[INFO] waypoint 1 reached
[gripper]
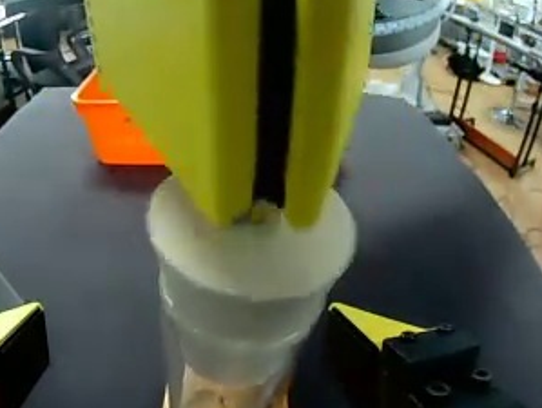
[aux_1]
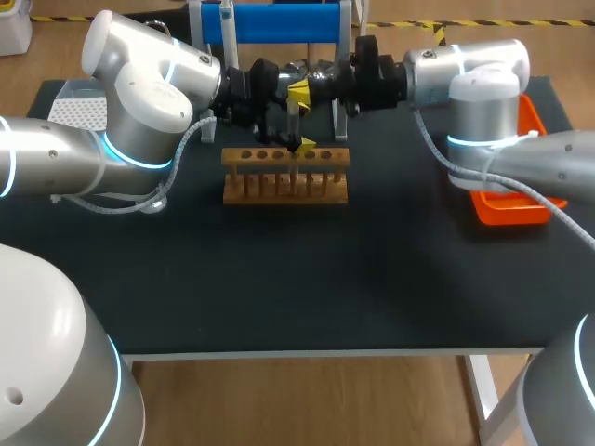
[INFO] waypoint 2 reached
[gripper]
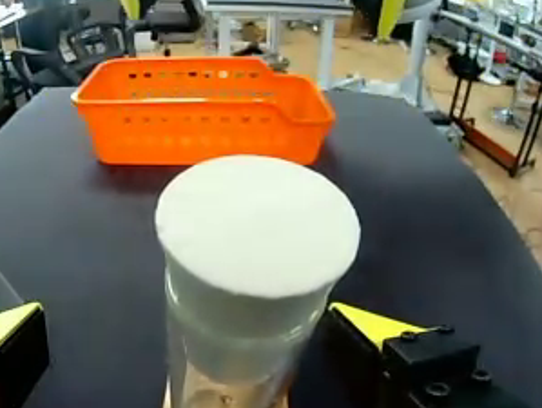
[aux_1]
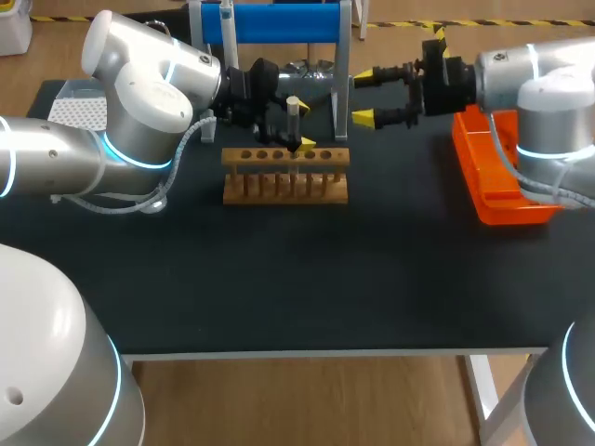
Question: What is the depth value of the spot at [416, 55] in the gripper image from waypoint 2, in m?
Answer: Roughly 2.180 meters.

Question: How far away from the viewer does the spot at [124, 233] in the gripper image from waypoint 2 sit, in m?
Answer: Roughly 0.342 meters.

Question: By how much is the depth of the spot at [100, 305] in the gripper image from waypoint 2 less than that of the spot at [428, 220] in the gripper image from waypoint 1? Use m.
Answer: 0.129 meters.

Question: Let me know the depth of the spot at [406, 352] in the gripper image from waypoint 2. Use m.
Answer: Roughly 0.078 meters.

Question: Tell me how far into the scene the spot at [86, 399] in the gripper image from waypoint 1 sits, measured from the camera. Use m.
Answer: Roughly 0.211 meters.

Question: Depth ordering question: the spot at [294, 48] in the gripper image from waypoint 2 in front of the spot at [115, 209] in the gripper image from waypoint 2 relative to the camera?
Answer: No.

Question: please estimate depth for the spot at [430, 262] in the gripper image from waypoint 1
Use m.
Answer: Roughly 0.352 meters.

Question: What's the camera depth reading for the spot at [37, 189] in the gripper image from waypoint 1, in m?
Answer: Roughly 0.374 meters.

